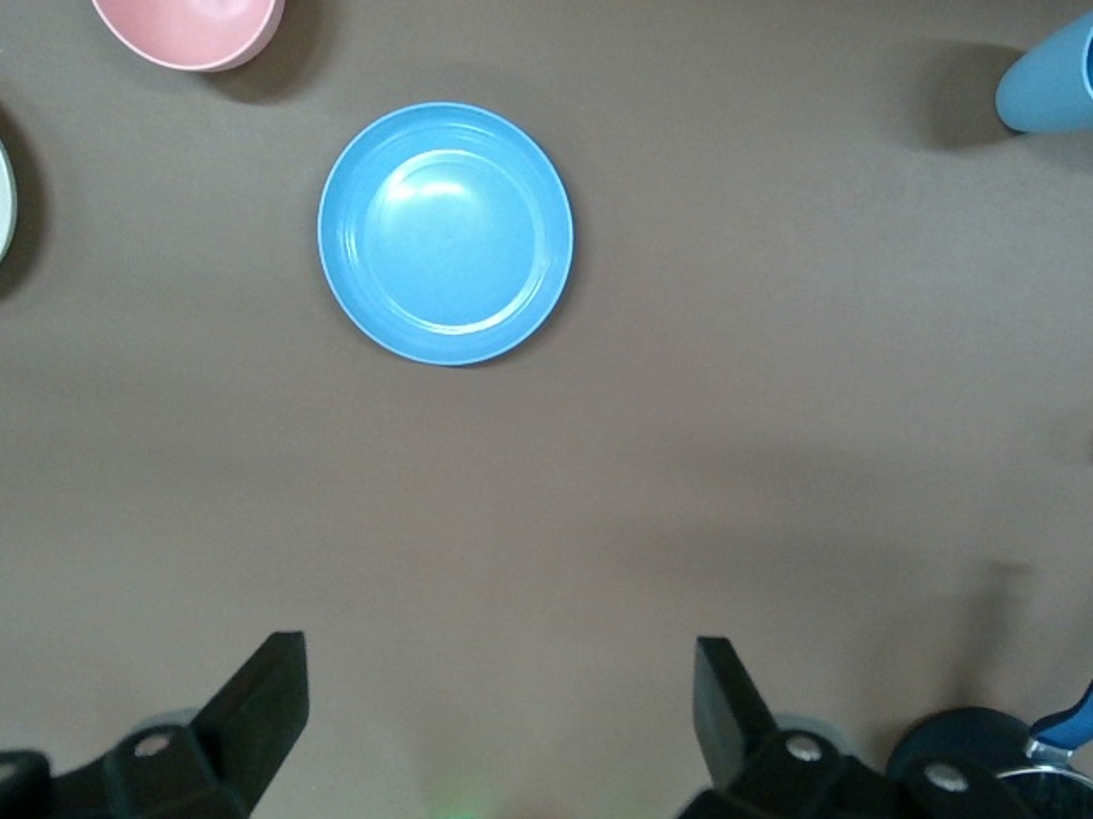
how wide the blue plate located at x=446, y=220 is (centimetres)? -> 20.0 centimetres
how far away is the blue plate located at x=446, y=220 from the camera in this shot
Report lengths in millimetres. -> 530 millimetres
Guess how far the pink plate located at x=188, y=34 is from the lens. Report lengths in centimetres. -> 48.9 centimetres
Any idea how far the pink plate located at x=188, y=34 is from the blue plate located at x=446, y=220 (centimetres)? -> 23.0 centimetres
